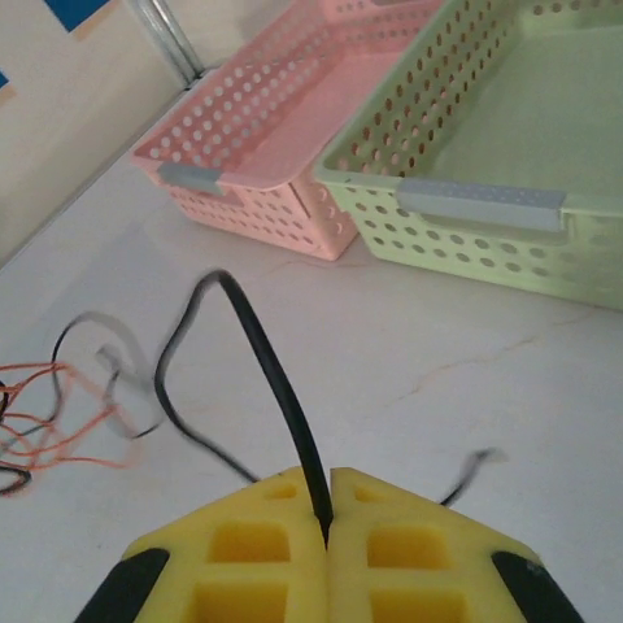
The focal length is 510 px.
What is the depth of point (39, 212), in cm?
71.8
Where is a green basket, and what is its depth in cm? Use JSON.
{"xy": [545, 148], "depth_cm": 34.5}
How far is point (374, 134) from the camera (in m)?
0.33
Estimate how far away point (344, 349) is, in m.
0.31
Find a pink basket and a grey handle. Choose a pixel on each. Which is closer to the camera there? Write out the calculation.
Pink basket: pixel (234, 155), depth ≈ 50.3 cm
Grey handle: pixel (525, 208), depth ≈ 21.3 cm
Depths: 21.3 < 50.3
Closer to the camera: grey handle
